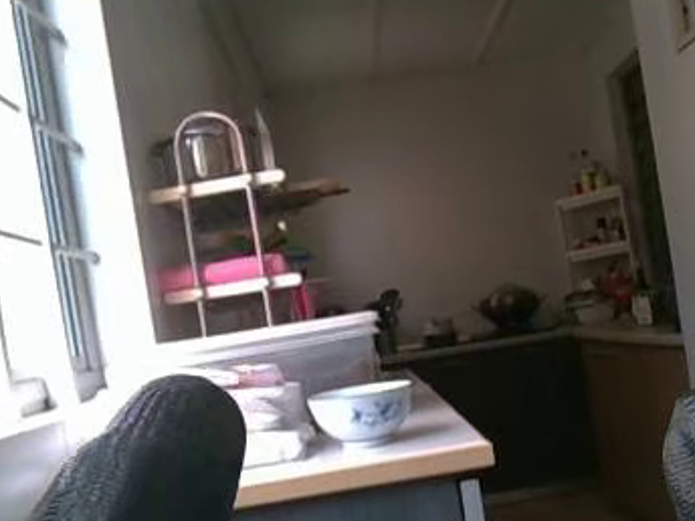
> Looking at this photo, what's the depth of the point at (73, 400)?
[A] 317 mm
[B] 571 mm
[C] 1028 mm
C
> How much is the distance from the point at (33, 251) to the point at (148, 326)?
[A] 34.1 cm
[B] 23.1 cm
B
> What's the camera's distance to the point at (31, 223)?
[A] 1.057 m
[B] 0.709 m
A
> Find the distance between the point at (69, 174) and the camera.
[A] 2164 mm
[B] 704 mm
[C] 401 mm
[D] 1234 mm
D
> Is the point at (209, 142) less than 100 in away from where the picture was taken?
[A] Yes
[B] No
A
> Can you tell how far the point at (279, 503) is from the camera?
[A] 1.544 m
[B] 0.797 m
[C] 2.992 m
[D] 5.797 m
B
